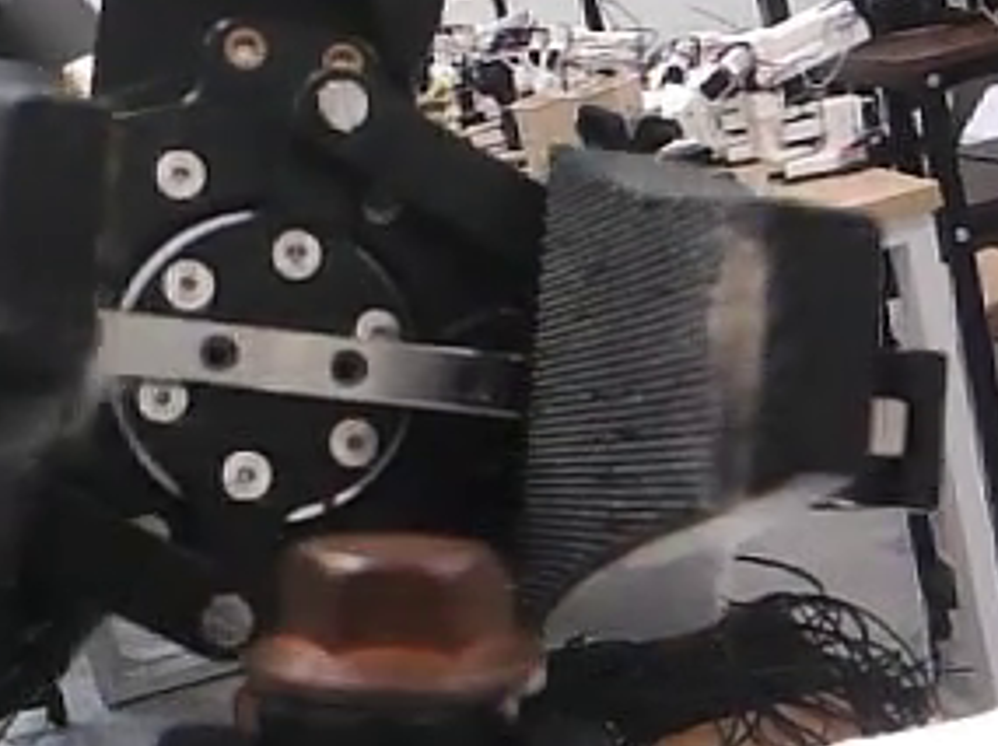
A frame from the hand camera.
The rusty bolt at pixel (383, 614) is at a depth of 10.8 centimetres.
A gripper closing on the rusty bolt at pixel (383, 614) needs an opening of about 1.6 centimetres.
